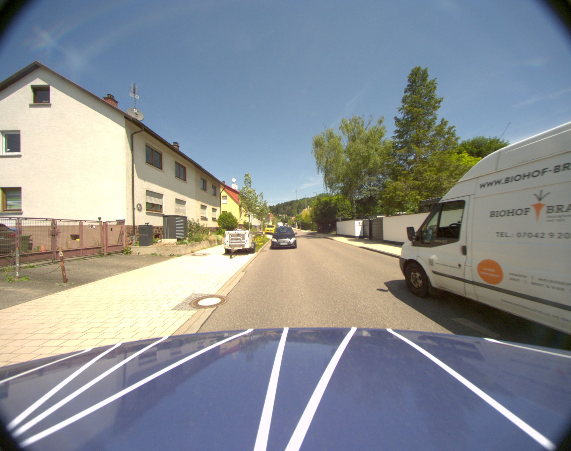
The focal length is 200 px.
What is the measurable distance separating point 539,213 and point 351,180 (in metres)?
22.7

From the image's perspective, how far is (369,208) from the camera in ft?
101

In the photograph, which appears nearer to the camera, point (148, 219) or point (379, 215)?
point (148, 219)

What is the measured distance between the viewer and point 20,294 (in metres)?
4.93

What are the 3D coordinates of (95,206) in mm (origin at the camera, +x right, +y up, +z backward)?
(-9951, 1117, -10429)

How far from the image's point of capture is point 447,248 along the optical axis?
3.34 metres

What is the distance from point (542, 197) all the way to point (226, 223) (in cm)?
2377

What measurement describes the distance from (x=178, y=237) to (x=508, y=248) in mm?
13576

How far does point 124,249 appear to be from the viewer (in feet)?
34.2

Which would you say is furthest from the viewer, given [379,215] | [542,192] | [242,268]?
[379,215]

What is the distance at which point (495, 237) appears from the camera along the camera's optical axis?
3.14 metres

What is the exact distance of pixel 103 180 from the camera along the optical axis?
1042 centimetres

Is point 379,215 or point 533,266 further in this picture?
point 379,215

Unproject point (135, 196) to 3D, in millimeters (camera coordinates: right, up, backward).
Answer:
(-8465, 1759, -11222)

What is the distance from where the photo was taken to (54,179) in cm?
1040

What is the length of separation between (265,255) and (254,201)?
4677 mm

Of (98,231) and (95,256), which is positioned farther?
(98,231)

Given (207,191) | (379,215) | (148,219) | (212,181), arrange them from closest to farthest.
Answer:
(148,219) → (207,191) → (212,181) → (379,215)

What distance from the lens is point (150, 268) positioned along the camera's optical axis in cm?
826

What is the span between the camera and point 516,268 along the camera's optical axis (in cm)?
226

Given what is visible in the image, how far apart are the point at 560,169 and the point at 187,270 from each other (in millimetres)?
9144

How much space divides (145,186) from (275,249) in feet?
28.9

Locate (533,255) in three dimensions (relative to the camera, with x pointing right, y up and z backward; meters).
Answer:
(2.69, -0.31, -2.19)
